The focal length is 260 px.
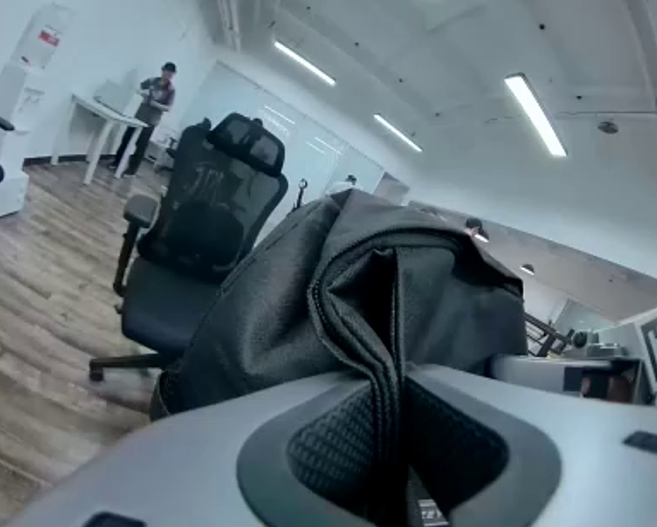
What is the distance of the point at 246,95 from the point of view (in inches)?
180.97

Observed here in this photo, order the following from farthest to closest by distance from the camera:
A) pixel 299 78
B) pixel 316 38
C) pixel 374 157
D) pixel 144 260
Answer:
1. pixel 374 157
2. pixel 299 78
3. pixel 316 38
4. pixel 144 260

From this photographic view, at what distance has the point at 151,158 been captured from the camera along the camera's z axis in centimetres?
412.3

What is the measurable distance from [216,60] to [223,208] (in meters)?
5.138

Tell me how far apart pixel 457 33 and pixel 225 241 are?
3629 millimetres

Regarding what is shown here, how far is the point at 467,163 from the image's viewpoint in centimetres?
463.5

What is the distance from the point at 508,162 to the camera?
375.8 cm

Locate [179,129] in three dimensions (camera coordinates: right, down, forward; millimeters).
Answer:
(-2943, -2444, 4407)

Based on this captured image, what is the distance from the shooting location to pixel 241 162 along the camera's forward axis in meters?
1.119

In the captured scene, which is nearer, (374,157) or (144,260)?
(144,260)

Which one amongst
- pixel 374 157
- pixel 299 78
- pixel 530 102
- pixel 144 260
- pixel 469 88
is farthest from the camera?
pixel 374 157

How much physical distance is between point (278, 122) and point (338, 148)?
4.635 ft

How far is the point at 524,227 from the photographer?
135.92 inches

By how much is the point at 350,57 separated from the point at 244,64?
2148 millimetres

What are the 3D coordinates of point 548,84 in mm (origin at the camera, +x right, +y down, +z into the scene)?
(2615, -2208, 2009)

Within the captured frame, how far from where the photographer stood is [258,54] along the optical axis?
14.334 feet

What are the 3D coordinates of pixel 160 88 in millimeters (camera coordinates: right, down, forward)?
(-2404, -2270, 2895)

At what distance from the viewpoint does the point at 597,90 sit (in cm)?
148.0

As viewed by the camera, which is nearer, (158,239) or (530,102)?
(158,239)

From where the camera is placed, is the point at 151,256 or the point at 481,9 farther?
the point at 481,9

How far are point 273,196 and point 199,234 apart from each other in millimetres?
381

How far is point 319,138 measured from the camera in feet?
17.390

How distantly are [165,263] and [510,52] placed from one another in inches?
152.48
